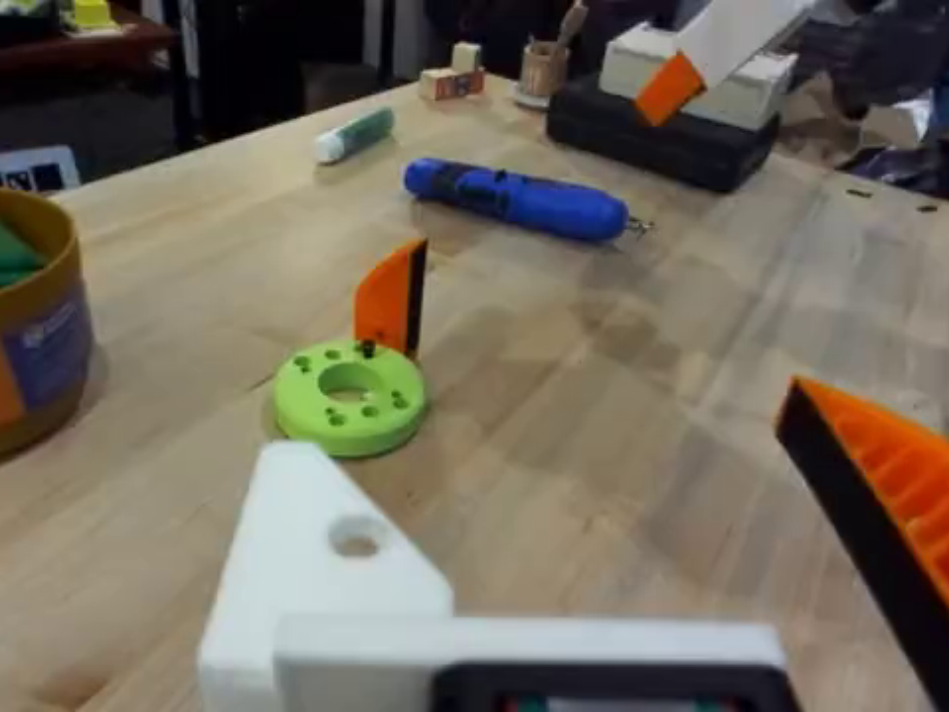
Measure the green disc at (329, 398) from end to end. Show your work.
True span ≈ 8.7 cm
Edges: (273, 398), (428, 398)
Span in pixels = 428 - 273 = 155 px
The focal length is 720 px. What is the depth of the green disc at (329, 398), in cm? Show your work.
Distance = focal length * true span / span in pixels = 720 * 8.7 / 155 = 40.4 cm
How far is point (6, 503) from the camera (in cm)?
35.1
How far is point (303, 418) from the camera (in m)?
0.390
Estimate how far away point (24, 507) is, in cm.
34.9
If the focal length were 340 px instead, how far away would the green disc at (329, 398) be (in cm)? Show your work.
Distance = focal length * true span / span in pixels = 340 * 8.7 / 155 = 19.1 cm
